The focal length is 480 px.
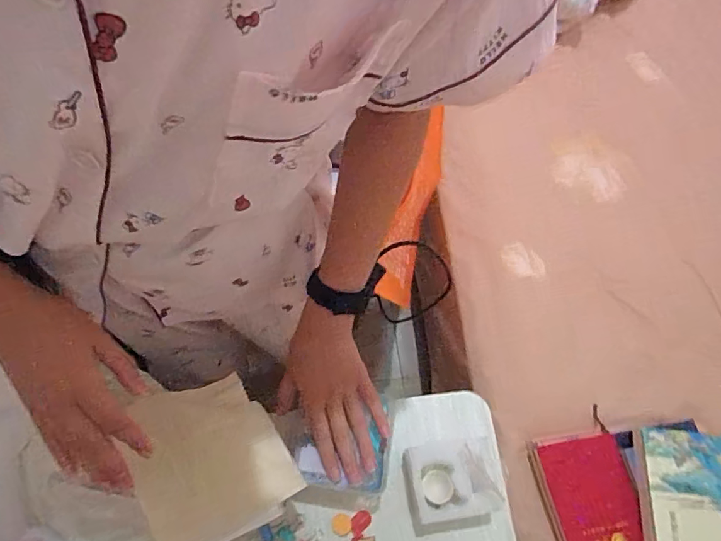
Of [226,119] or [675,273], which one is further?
[675,273]

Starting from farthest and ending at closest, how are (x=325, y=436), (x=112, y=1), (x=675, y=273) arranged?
1. (x=675, y=273)
2. (x=325, y=436)
3. (x=112, y=1)

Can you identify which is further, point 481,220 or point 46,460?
point 481,220

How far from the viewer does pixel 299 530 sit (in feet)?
1.71

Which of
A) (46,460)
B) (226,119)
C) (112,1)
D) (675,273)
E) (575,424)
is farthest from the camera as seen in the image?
(675,273)

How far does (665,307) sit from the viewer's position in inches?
43.35

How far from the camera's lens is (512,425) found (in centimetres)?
84.8

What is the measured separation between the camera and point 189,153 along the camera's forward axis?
253 millimetres

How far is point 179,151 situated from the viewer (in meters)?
0.25

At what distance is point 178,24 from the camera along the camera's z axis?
0.19 metres

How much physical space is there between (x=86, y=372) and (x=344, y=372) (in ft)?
0.80

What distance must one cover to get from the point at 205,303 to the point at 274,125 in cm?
29.2

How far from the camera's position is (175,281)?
1.404 ft

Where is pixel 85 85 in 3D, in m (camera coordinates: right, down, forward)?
(-0.113, -0.075, 0.198)

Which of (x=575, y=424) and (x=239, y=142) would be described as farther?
(x=575, y=424)

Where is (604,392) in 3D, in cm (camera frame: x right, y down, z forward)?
(43.4, 22.0, 85.5)

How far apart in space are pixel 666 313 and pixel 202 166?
3.801 ft

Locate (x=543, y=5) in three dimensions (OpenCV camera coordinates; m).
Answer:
(0.115, -0.166, 0.316)

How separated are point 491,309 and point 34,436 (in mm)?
753

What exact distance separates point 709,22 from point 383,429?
161.3 cm

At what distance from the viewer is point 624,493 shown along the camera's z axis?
0.78 m

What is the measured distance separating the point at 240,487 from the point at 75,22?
385mm

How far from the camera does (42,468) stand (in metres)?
0.55
